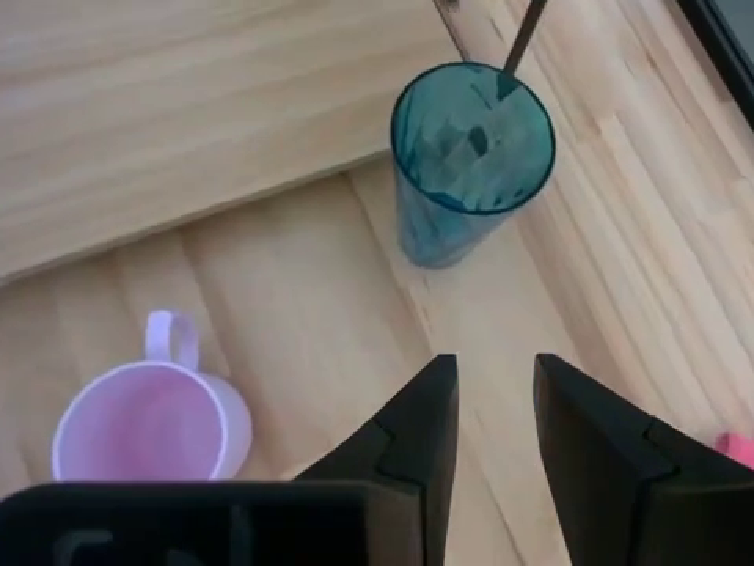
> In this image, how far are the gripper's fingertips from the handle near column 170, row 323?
262 mm
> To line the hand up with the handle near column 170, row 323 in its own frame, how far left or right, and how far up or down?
left 179 mm, then down 70 mm
